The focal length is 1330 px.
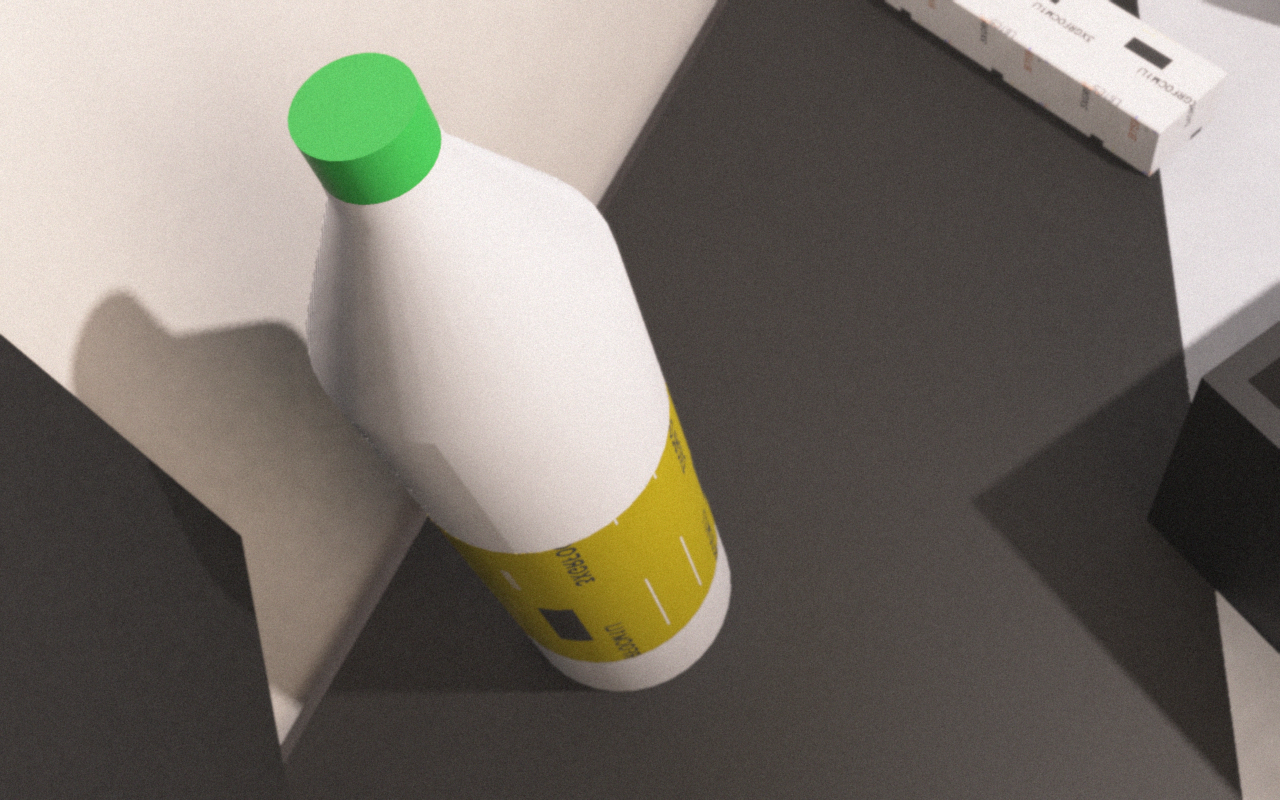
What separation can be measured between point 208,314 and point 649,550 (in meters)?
0.168

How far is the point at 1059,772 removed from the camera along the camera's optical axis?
0.494 m

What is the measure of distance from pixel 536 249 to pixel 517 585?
0.146 m

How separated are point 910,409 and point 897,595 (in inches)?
3.32

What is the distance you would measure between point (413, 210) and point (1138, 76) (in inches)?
16.24

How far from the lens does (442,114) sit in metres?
0.534

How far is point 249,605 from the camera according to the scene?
471 millimetres

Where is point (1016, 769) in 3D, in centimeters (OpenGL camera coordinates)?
(14.1, -13.8, -49.8)

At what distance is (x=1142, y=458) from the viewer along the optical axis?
0.545 m

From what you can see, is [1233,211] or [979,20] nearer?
[1233,211]

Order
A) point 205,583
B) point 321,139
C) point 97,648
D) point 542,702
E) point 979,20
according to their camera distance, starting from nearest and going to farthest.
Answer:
point 321,139 < point 97,648 < point 205,583 < point 542,702 < point 979,20

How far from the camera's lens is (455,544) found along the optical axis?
425mm

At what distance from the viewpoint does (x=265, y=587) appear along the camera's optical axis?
1.746 ft

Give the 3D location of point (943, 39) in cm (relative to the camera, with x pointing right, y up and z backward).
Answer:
(15.1, 17.9, -66.2)

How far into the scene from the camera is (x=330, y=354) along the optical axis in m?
0.340

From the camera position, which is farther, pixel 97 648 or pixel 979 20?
pixel 979 20

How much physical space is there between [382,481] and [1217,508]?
33.8 centimetres

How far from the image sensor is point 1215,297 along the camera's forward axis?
1.875 ft

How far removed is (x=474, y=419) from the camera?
0.333 m

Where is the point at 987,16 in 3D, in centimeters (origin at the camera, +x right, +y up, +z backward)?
(16.3, 18.0, -62.4)

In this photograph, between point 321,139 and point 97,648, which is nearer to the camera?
point 321,139

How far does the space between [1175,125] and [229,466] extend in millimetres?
423

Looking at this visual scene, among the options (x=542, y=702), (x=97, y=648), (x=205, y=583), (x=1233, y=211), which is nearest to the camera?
(x=97, y=648)
